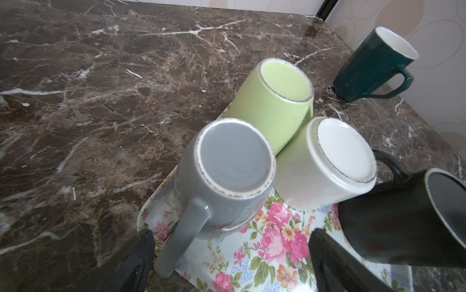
Question: If a cursor that belongs on the grey mug at (x=225, y=169) sat on the white mug at (x=326, y=161) instead, which way would it be off, right or left?
Answer: right

Question: For a person facing the camera, which one is on their right, the white mug at (x=326, y=161) or the grey mug at (x=225, y=169)?
Answer: the grey mug

Question: Starting a slow downward pan at the top of the picture, which would a viewer see before the other: the light green mug at (x=274, y=98) or the white mug at (x=326, y=161)?
Answer: the light green mug

